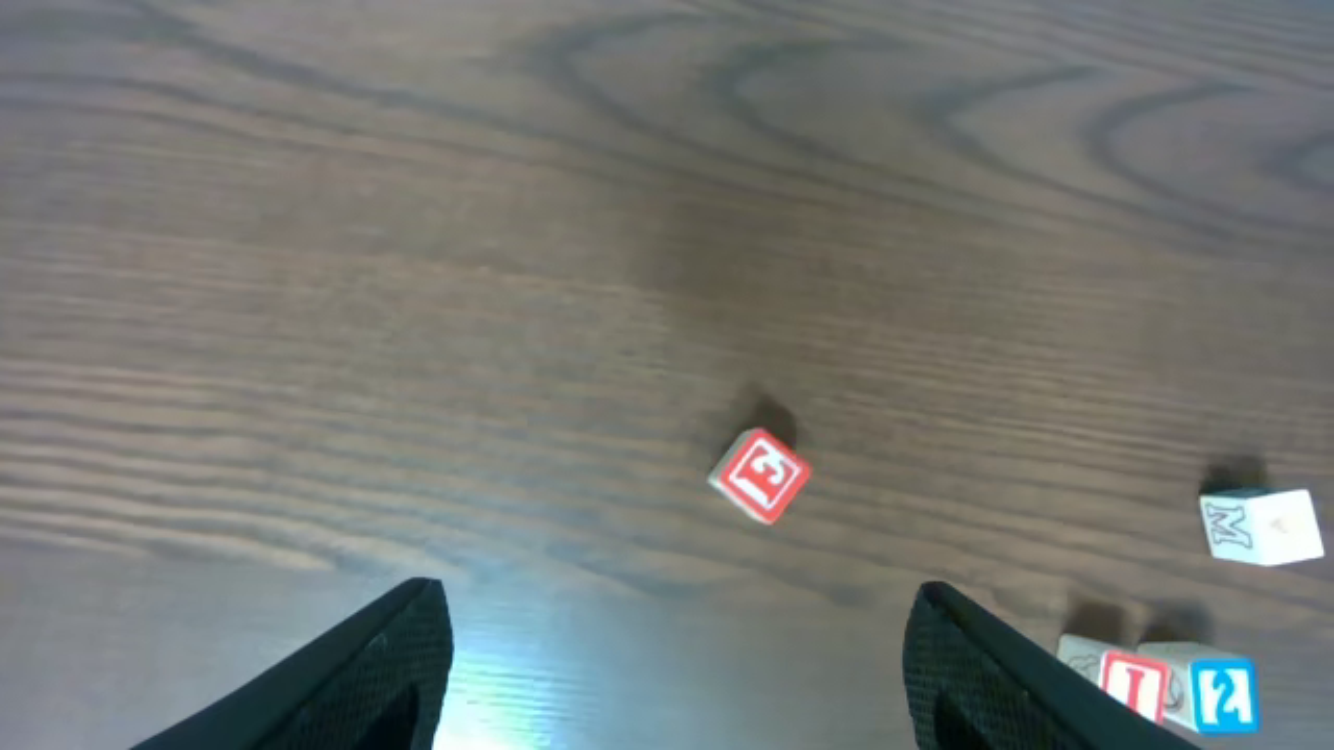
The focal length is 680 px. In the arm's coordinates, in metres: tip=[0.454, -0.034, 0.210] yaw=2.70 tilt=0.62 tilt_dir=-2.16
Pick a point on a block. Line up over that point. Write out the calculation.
Block: pixel (1262, 528)
Where the gripper would land: (620, 525)
Error right in the image ≈ 0.287 m
Error up in the image ≈ 0.001 m
Image right, in the arm's axes = (cos(yaw), sin(yaw)) = (cos(2.70), sin(2.70)) = (-0.904, 0.427)
Image up, in the arm's axes = (-sin(yaw), cos(yaw)) = (-0.427, -0.904)
Move = error right × image right + error up × image up = 0.287 × (-0.904, 0.427) + 0.001 × (-0.427, -0.904) = (-0.260, 0.122) m
Target = tip + move = (0.454, -0.034) + (-0.260, 0.122) = (0.194, 0.088) m
Distance to move = √((-0.260)² + 0.122²) = 0.287 m
Lined up before the move (within 0.02 m)? 0.287 ≥ 0.02, so no
